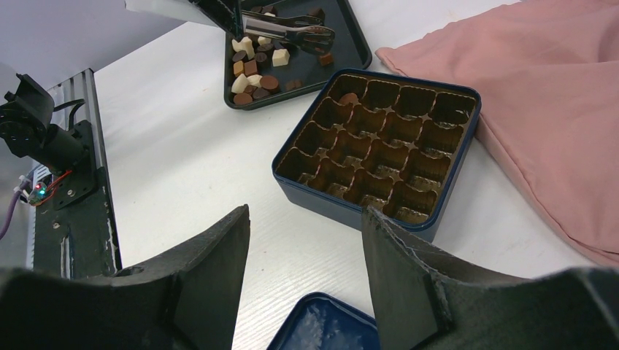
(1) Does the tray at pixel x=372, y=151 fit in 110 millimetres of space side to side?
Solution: no
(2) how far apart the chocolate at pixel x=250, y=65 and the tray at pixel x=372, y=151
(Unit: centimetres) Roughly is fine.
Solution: roughly 30 centimetres
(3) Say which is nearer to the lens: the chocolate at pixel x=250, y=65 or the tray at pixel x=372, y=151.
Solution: the tray
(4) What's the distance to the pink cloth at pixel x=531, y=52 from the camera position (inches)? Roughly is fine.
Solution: roughly 15 inches
